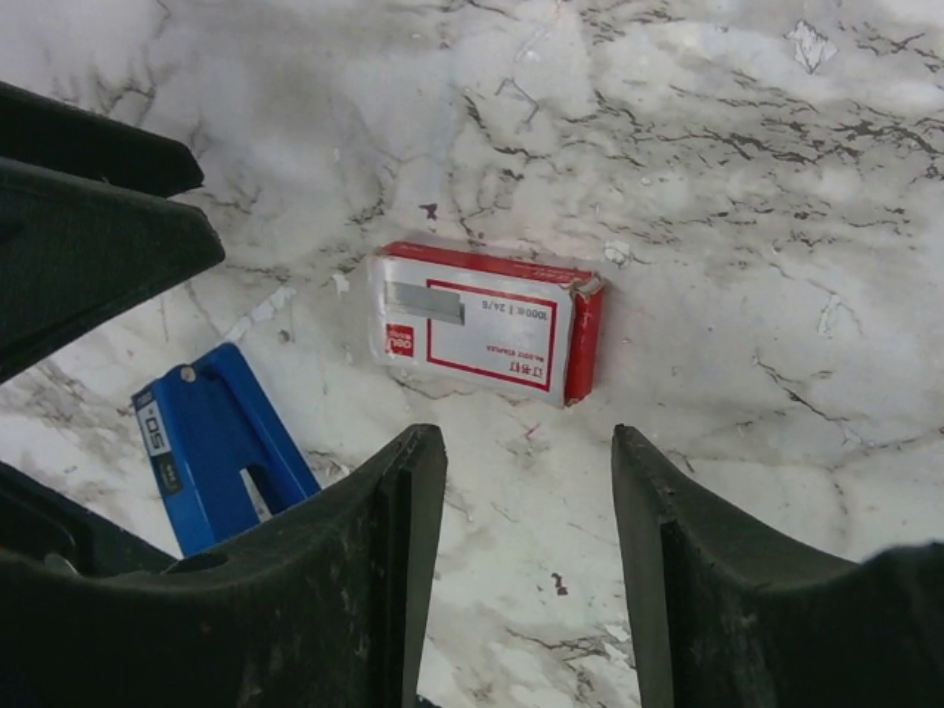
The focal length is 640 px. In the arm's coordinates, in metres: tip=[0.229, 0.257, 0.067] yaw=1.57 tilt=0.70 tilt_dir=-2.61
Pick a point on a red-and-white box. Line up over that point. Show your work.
Red-and-white box: pixel (486, 317)
Spot straight below the gripper: (589, 382)
Offset right in the picture ~ -0.029 m
Offset up in the picture ~ 0.018 m
Picture right, in the arm's axes = (cos(yaw), sin(yaw)) = (cos(1.57), sin(1.57)) = (0.001, 1.000)
Picture up, in the arm's axes = (-sin(yaw), cos(yaw)) = (-1.000, 0.001)
Move = offset right * picture right + offset up * picture up = -0.029 * (0.001, 1.000) + 0.018 * (-1.000, 0.001) = (-0.018, -0.029) m
Goal = tip + move = (0.229, 0.257) + (-0.018, -0.029) = (0.211, 0.228) m
Distance to move = sqrt((-0.018)**2 + (-0.029)**2) = 0.034 m
Lined up already (within 0.02 m)? 0.034 >= 0.02, so no
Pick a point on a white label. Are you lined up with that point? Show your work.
White label: pixel (151, 413)
Spot straight below the gripper: (589, 382)
Offset right in the picture ~ -0.159 m
Offset up in the picture ~ -0.024 m
Picture right, in the arm's axes = (cos(yaw), sin(yaw)) = (cos(1.57), sin(1.57)) = (0.001, 1.000)
Picture up, in the arm's axes = (-sin(yaw), cos(yaw)) = (-1.000, 0.001)
Move = offset right * picture right + offset up * picture up = -0.159 * (0.001, 1.000) + (-0.024) * (-1.000, 0.001) = (0.024, -0.159) m
Goal = tip + move = (0.229, 0.257) + (0.024, -0.159) = (0.253, 0.098) m
Distance to move = sqrt(0.024**2 + (-0.159)**2) = 0.161 m
Lined up (within 0.02 m)? 0.161 >= 0.02, so no
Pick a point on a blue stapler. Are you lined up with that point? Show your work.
Blue stapler: pixel (233, 475)
Spot straight below the gripper: (589, 382)
Offset right in the picture ~ -0.134 m
Offset up in the picture ~ -0.049 m
Picture right, in the arm's axes = (cos(yaw), sin(yaw)) = (cos(1.57), sin(1.57)) = (0.001, 1.000)
Picture up, in the arm's axes = (-sin(yaw), cos(yaw)) = (-1.000, 0.001)
Move = offset right * picture right + offset up * picture up = -0.134 * (0.001, 1.000) + (-0.049) * (-1.000, 0.001) = (0.049, -0.134) m
Goal = tip + move = (0.229, 0.257) + (0.049, -0.134) = (0.278, 0.123) m
Distance to move = sqrt(0.049**2 + (-0.134)**2) = 0.143 m
Lined up (within 0.02 m)? 0.143 >= 0.02, so no
